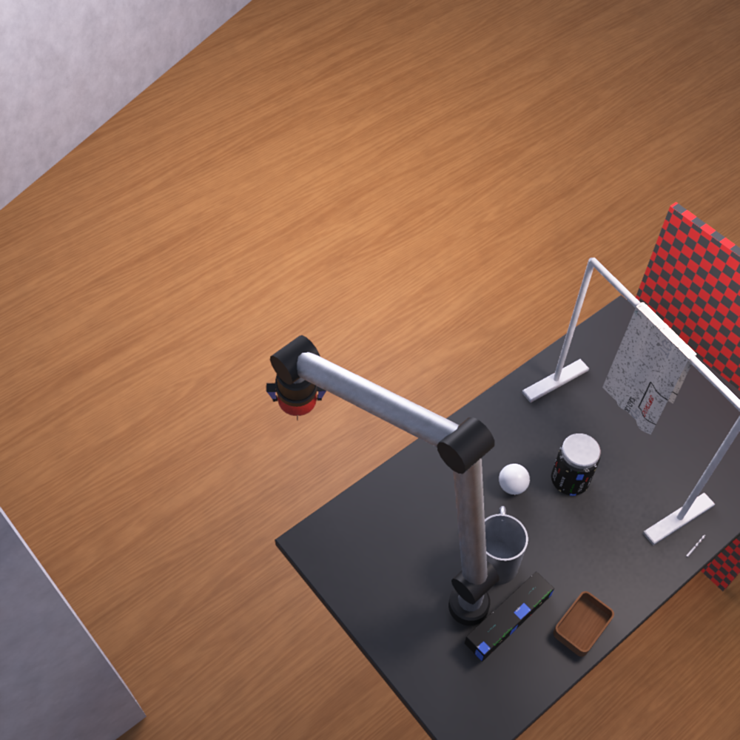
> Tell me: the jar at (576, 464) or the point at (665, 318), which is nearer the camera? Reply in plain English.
The jar at (576, 464) is closest.
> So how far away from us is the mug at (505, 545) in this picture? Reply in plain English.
It's 1.78 m away.
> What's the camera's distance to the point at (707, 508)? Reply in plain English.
Its depth is about 1.82 m.
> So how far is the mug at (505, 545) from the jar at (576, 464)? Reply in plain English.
Around 0.21 m, point to point.
